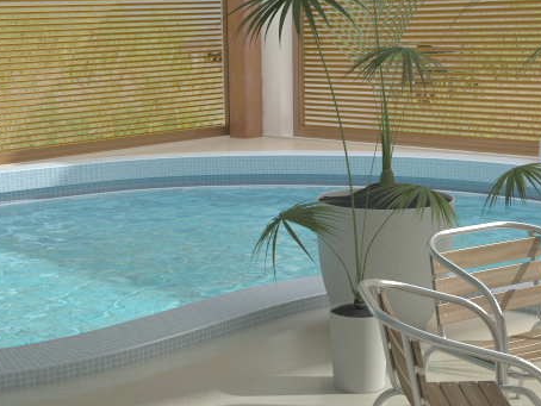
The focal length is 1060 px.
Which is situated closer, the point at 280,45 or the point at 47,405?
the point at 47,405

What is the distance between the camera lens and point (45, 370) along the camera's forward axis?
447cm

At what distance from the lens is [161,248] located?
27.4 ft

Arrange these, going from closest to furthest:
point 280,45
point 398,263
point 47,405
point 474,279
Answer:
point 474,279, point 47,405, point 398,263, point 280,45

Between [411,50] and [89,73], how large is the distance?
579 inches

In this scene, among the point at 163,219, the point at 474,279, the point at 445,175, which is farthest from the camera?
the point at 445,175

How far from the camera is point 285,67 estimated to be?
13390 millimetres

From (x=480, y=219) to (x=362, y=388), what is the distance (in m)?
5.21

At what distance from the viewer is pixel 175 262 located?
7.85 m

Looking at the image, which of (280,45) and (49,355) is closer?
(49,355)

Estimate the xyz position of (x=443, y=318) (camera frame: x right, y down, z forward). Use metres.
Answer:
(0.62, 0.41, 3.85)

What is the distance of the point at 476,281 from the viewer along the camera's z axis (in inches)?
142

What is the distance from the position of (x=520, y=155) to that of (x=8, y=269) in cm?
597

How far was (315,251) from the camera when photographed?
8.16m

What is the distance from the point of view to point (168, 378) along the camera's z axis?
4.55 m

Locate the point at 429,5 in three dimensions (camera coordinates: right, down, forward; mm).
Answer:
(1789, -2241, 12230)

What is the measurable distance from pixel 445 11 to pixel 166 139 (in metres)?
3.68

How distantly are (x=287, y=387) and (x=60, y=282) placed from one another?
10.6ft

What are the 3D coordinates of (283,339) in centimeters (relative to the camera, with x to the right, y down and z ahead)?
(6, 66, 509)

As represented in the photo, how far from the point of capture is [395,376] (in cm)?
337

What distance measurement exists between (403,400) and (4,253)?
15.7 ft

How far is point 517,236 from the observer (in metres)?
8.62
